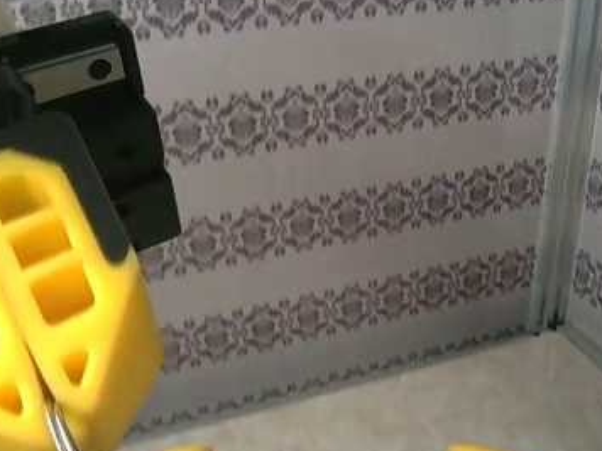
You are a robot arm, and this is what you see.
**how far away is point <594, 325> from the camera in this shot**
89.9 cm.

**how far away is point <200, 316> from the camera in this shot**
80.9 cm.

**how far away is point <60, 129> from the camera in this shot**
14.6 cm.

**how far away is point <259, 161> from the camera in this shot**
74.6 cm.

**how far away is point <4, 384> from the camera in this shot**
11.9 cm.

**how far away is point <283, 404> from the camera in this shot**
81.5 cm.

